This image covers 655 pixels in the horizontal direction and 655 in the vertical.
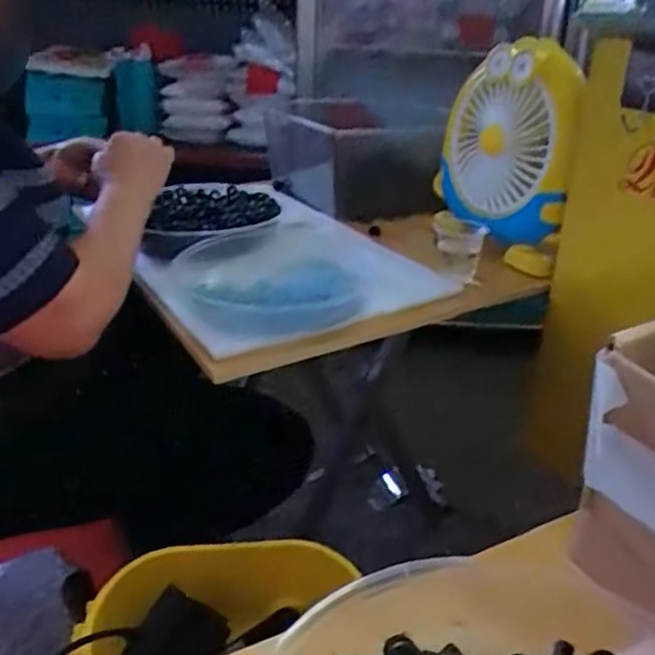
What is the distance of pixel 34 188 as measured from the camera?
2.179 feet

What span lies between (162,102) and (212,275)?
1066 mm

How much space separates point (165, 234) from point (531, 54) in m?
0.499

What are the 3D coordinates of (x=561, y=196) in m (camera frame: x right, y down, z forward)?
(0.281, -0.158, 0.803)

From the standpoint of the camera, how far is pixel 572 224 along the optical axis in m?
0.787

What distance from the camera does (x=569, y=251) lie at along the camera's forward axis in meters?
0.798

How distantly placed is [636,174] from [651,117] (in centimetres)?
5.5

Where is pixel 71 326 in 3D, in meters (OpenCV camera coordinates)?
(-0.227, 0.000, 0.593)

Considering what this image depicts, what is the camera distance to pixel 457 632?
36.7cm

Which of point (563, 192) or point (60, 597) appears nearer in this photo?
point (563, 192)

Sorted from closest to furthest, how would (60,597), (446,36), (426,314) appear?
(426,314) → (60,597) → (446,36)

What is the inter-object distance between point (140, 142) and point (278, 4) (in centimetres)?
138.5

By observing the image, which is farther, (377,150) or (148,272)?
(377,150)

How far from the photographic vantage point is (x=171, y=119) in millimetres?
1780

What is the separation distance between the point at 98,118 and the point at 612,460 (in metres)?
2.036

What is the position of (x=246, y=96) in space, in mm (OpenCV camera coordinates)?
(-239, -683, 1975)

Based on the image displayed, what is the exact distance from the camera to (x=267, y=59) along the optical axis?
1.894 m

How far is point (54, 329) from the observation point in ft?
1.931

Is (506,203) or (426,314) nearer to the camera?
(426,314)

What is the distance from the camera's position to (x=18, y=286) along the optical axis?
558mm

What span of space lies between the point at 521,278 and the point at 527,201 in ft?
0.322

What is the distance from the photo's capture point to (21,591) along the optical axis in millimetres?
1022

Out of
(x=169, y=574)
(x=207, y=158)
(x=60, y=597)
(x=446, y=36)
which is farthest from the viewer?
(x=207, y=158)
